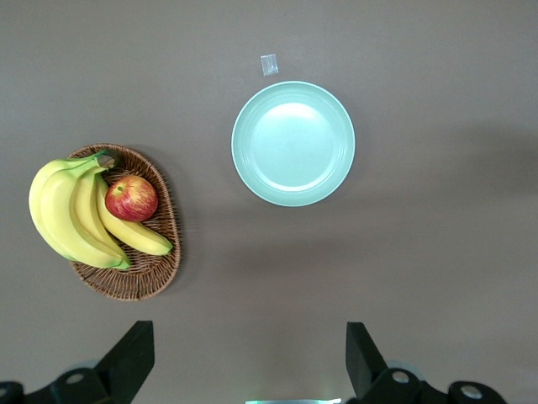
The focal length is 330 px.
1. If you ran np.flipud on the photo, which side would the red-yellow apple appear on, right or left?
left
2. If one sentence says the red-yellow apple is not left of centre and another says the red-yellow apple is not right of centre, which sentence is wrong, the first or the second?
the first
